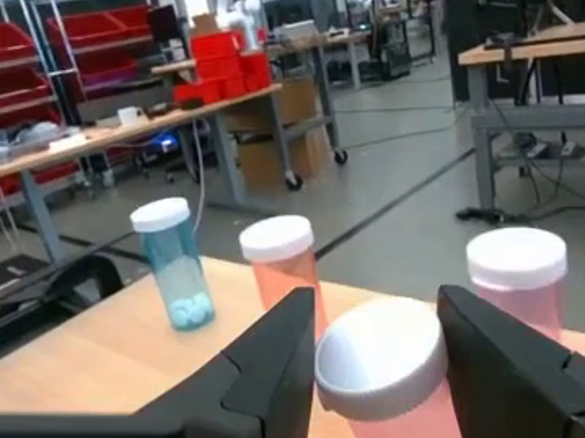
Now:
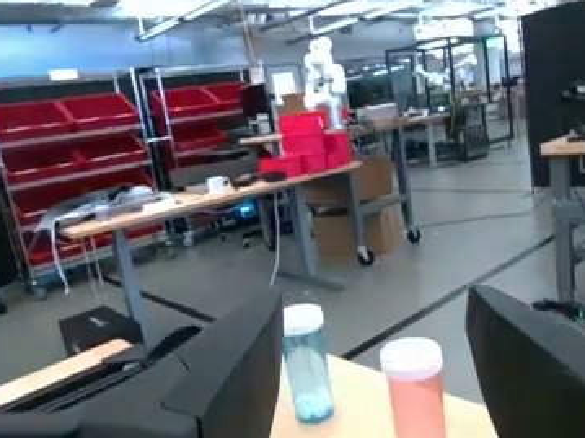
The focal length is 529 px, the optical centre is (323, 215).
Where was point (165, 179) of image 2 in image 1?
[74, 115]
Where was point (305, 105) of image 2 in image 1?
[217, 25]
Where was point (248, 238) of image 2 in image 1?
[172, 173]
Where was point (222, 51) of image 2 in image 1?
out of view
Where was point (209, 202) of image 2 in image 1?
[122, 135]
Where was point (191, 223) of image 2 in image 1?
[110, 162]
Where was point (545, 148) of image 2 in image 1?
[463, 58]
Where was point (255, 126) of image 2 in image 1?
[168, 53]
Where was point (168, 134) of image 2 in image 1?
[72, 66]
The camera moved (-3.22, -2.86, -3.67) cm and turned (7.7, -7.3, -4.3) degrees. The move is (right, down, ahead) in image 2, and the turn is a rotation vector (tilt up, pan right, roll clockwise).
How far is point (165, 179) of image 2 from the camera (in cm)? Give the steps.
Match in image 1: (74, 115)
Lens distortion: small
Corrected for the turn = (74, 115) rotated by (-7.7, 7.3, 4.3) degrees = (161, 176)
Shift in x = 161 - 165 = -4 px, too small to triangulate
Depth ~ 474.6 cm
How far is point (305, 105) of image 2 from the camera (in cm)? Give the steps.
Match in image 1: (217, 25)
Lens distortion: small
Corrected for the turn = (217, 25) rotated by (-7.7, 7.3, 4.3) degrees = (300, 100)
Shift in x = 300 - 305 = -5 px, too small to triangulate
Depth ~ 345.3 cm
